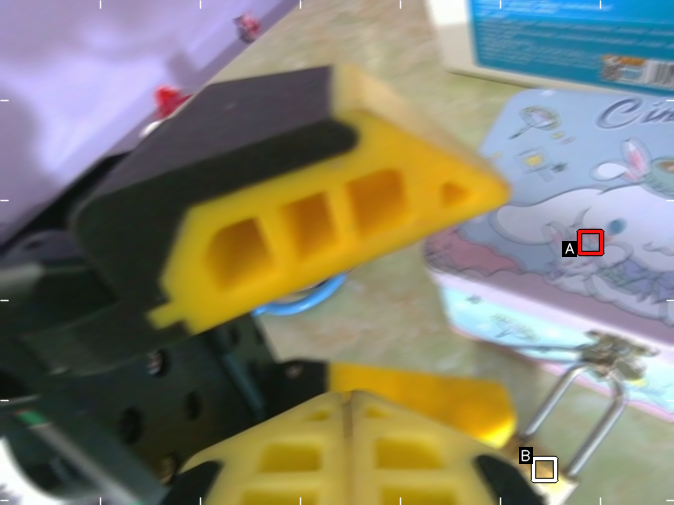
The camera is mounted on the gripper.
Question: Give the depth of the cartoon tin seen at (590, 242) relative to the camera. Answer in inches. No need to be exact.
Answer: 7 inches

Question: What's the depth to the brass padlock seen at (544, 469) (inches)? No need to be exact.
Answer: 7 inches

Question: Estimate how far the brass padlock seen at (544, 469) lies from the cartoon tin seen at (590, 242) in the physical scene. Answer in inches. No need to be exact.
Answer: 4 inches

